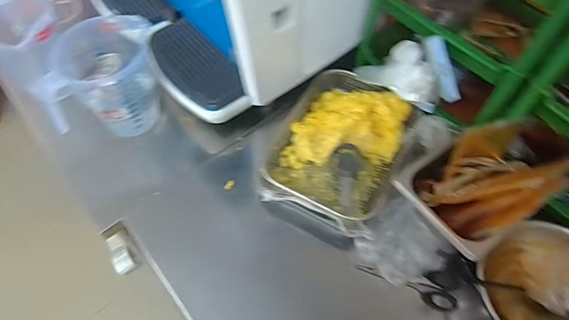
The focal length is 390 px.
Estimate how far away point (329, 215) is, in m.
0.652
